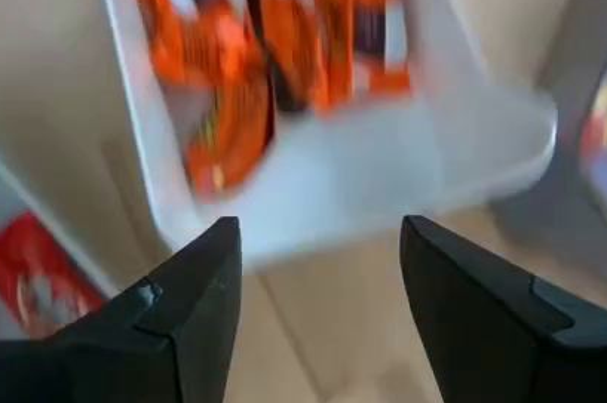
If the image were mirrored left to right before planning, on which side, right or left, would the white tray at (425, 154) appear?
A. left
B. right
A.
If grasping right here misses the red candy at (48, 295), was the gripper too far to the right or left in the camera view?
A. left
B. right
B.
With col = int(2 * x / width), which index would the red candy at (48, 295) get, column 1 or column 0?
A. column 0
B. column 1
A.
